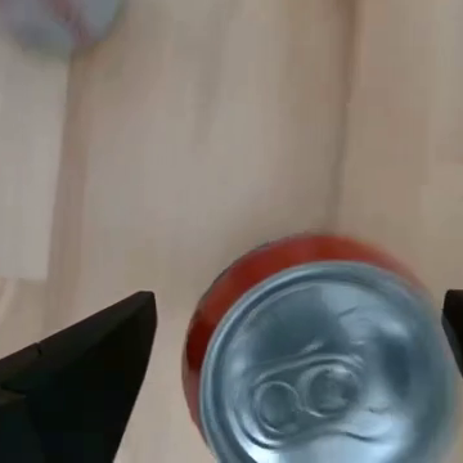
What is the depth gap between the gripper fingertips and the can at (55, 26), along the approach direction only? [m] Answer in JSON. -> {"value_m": 0.096}
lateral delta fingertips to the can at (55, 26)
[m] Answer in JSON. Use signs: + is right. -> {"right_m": -0.098}
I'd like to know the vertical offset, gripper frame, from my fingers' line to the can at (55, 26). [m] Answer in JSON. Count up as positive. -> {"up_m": 0.076}
